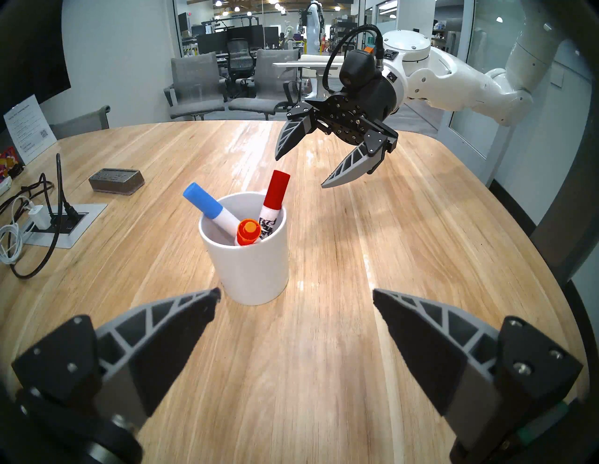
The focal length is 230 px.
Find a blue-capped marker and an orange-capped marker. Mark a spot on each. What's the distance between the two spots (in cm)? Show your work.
Blue-capped marker: pixel (213, 210), depth ≈ 19.1 cm
Orange-capped marker: pixel (248, 231), depth ≈ 19.7 cm
Difference in the image plane ≈ 3.4 cm
Depth difference = 19.7 - 19.1 = 0.6 cm
Distance = √(difference in the image plane² + depth difference²) = √(3.4² + 0.6²) = 3.5 cm
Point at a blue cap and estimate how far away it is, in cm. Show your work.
Location: (194, 192)
Opposite edges: (187, 187), (218, 214)
Size in the image = √((218 - 187)² + (214 - 187)²) = 41 px
Real size ≈ 3.3 cm
Distance from the camera = focal length × real size / size in the image = 230 × 3.3 / 41 = 18.5 cm
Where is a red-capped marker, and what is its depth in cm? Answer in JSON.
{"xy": [273, 202], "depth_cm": 19.8}
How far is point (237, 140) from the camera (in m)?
0.601
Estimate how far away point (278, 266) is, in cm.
22.8
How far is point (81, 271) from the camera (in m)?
0.277
